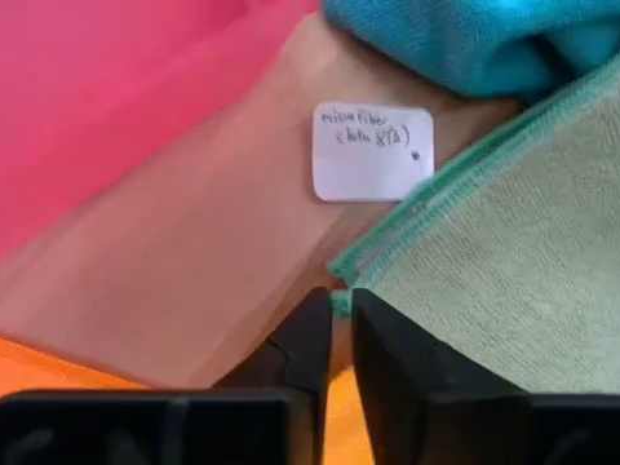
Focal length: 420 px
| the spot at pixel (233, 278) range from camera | 158 mm |
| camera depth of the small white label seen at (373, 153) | 166 mm |
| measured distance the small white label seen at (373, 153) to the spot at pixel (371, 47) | 42 mm |
